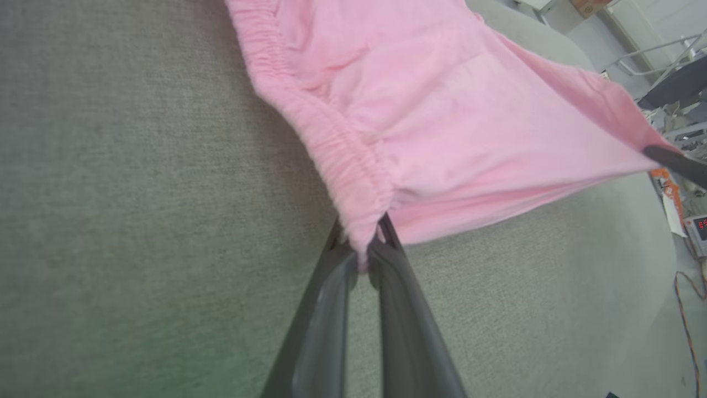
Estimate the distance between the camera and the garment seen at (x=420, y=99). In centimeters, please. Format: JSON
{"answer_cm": 17.5}
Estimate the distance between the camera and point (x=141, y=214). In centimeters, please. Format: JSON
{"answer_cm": 9.6}
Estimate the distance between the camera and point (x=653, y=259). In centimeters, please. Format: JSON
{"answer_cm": 32.6}
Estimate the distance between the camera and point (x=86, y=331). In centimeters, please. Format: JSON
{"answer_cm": 8.1}
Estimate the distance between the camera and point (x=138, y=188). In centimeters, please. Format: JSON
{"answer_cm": 9.8}
